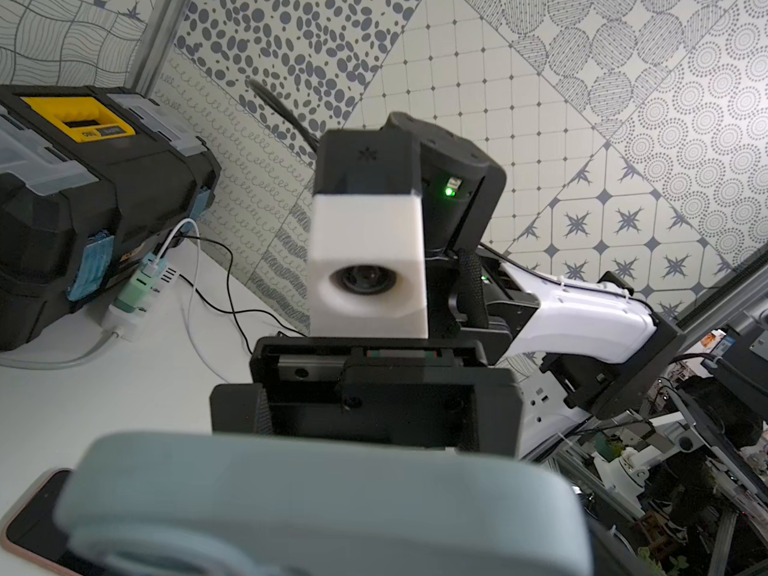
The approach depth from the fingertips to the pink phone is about 16.5 cm.
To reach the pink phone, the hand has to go left.
